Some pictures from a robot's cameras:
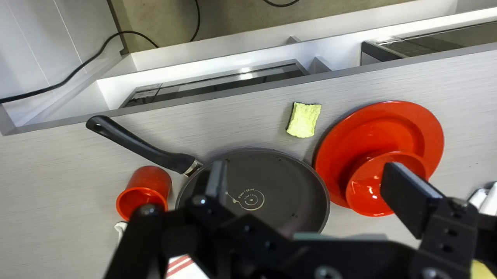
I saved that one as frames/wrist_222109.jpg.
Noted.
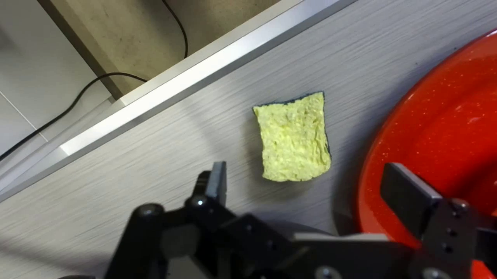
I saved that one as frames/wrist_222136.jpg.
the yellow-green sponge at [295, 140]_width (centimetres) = 4.8
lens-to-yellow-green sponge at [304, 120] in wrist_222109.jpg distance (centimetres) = 53.0
